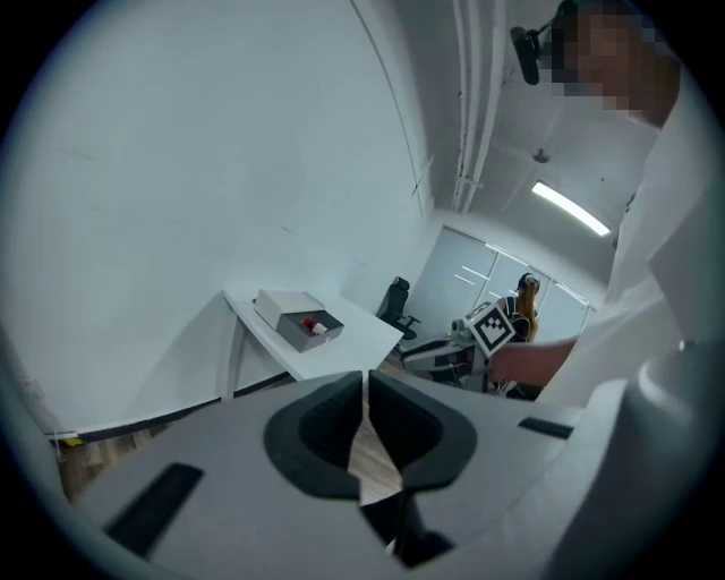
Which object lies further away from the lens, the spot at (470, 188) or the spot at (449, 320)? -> The spot at (449, 320).
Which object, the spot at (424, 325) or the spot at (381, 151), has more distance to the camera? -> The spot at (424, 325).
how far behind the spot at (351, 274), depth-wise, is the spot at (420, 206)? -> 0.69 meters.
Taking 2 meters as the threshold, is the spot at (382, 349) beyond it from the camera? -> No.
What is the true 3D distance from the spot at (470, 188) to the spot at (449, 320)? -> 2.04 meters.
